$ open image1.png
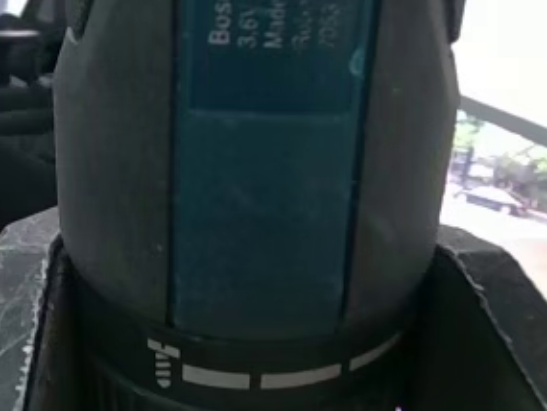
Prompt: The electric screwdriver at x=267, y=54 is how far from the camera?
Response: 6.0 centimeters.

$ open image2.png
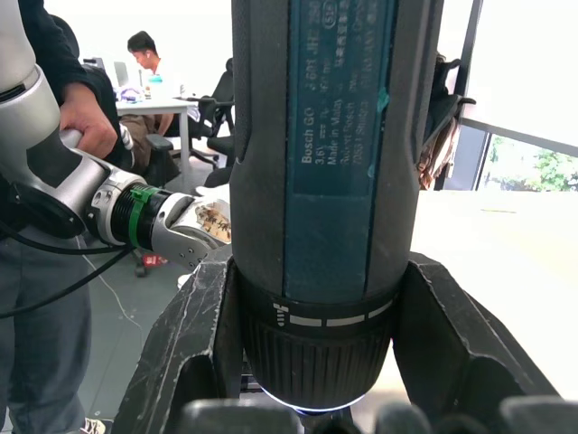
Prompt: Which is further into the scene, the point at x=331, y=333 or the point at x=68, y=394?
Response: The point at x=68, y=394.

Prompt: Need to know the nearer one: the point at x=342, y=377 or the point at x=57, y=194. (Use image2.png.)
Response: The point at x=342, y=377.

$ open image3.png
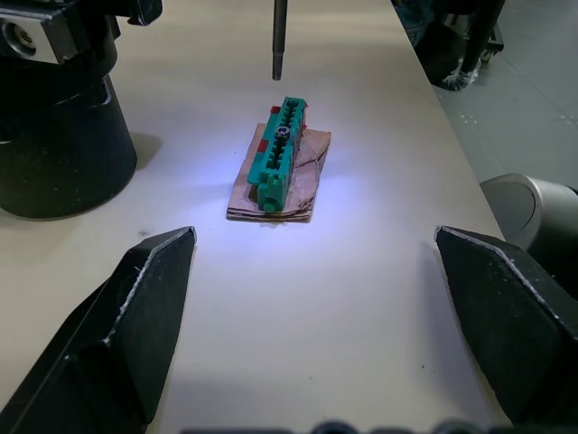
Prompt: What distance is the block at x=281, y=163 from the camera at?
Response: 10.8 centimeters.

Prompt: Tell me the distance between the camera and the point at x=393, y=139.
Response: 14.4 centimeters.

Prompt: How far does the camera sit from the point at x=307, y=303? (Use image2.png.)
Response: 6.8 centimeters.

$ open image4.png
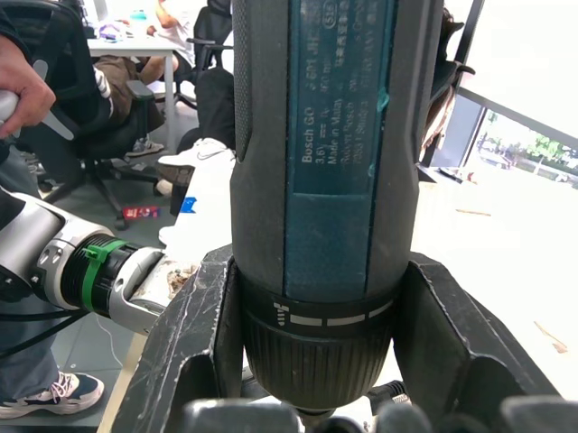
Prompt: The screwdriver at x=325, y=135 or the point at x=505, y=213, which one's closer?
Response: The screwdriver at x=325, y=135.

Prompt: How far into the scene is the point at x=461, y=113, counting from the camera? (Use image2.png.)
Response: 132.8 centimeters.

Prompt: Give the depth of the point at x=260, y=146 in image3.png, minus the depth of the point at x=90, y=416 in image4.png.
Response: -80.4 centimeters.

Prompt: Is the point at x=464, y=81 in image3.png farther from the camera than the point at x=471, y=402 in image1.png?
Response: Yes.

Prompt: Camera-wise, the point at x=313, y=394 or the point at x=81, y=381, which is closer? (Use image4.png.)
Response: The point at x=313, y=394.

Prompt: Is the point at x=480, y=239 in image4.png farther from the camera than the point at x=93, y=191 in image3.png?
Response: Yes.

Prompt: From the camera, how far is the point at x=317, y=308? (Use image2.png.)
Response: 6.8 centimeters.

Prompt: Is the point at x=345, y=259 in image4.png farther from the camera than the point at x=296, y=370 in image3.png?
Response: No.

